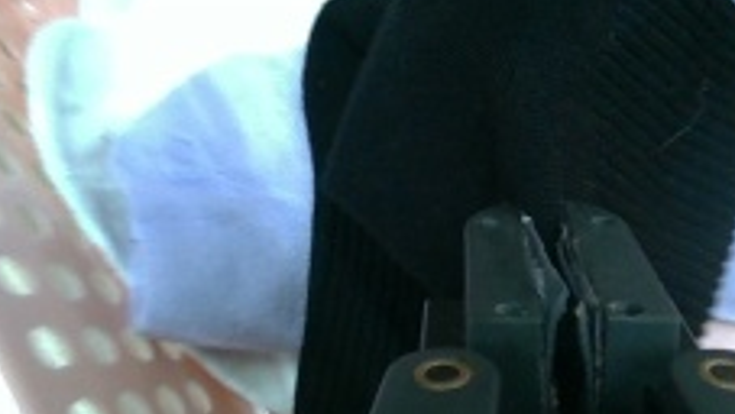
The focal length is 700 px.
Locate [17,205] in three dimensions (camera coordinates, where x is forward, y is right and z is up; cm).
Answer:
(15.4, -6.9, 0.0)

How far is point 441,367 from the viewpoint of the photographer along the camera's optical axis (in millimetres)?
74

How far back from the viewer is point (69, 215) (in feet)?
0.56

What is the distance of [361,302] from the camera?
0.552 ft

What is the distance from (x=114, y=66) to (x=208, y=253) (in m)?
0.07

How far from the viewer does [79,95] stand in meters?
0.19

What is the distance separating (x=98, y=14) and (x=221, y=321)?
9.4cm

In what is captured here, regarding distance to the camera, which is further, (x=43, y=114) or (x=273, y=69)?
(x=273, y=69)

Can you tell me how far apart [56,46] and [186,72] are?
31 millimetres

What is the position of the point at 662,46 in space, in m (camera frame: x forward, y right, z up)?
(0.152, 0.067, 0.037)

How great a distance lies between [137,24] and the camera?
0.685 ft

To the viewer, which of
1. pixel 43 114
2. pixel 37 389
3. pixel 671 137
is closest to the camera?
pixel 37 389

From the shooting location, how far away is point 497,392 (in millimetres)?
68

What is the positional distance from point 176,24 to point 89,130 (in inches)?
1.57

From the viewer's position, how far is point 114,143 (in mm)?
194

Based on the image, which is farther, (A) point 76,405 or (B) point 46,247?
(B) point 46,247

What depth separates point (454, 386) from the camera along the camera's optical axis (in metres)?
0.07
